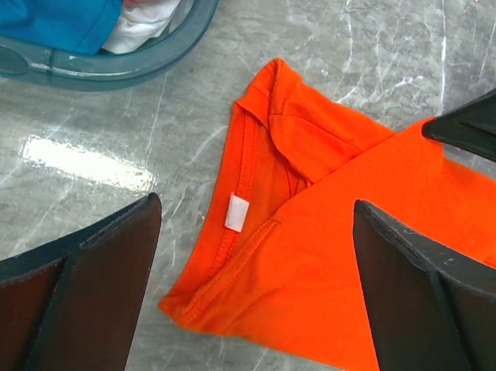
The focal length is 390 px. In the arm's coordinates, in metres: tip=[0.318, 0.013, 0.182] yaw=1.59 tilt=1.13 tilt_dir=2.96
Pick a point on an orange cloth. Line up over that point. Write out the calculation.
Orange cloth: at (277, 285)
Spot straight below the gripper: (179, 223)
Offset right in the image ≈ 0.074 m
Offset up in the image ≈ -0.046 m
Image right, in the arm's axes = (cos(yaw), sin(yaw)) = (cos(1.59), sin(1.59)) = (-0.019, 1.000)
Image up, in the arm's axes = (-sin(yaw), cos(yaw)) = (-1.000, -0.019)
Move = offset right × image right + offset up × image up = 0.074 × (-0.019, 1.000) + (-0.046) × (-1.000, -0.019) = (0.045, 0.075) m
New position = tip + move = (0.318, 0.013) + (0.045, 0.075) = (0.363, 0.088) m
Length of the move = √(0.045² + 0.075²) = 0.087 m
Already lined up (within 0.02 m)? 0.087 ≥ 0.02, so no
